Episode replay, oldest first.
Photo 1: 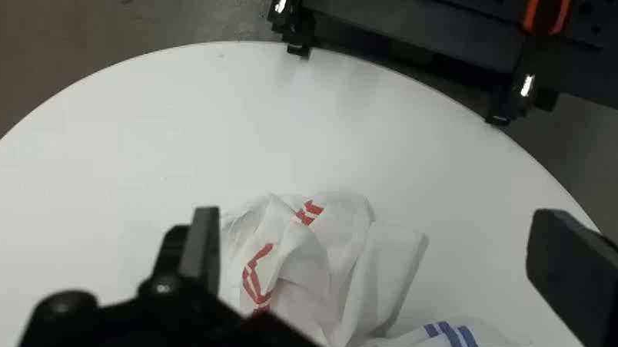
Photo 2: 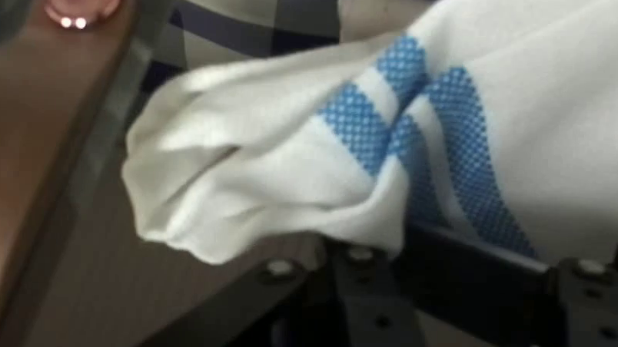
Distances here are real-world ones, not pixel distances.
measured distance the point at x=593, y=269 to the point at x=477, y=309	1.3 inches
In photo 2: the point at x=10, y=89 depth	3.6 inches
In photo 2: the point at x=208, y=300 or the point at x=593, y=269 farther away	the point at x=593, y=269
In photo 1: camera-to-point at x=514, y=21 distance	19.0 inches
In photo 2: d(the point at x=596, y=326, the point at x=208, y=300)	2.7 inches
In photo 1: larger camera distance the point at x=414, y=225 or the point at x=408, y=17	the point at x=414, y=225
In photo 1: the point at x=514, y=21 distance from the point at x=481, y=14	1.0 inches
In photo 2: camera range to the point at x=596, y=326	4.0 inches
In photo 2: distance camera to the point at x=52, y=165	3.5 inches
